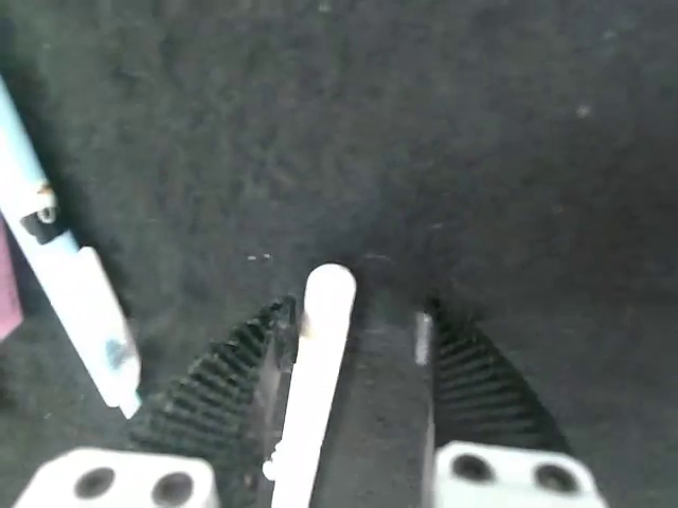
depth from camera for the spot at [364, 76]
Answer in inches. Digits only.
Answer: 3.8
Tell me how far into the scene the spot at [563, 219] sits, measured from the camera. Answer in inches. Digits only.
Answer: 4.3
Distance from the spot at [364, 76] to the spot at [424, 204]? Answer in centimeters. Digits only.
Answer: 3.1
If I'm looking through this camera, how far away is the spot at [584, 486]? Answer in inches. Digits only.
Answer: 2.9
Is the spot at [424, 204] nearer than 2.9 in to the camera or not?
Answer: No.
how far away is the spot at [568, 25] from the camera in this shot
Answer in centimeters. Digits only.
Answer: 8.8
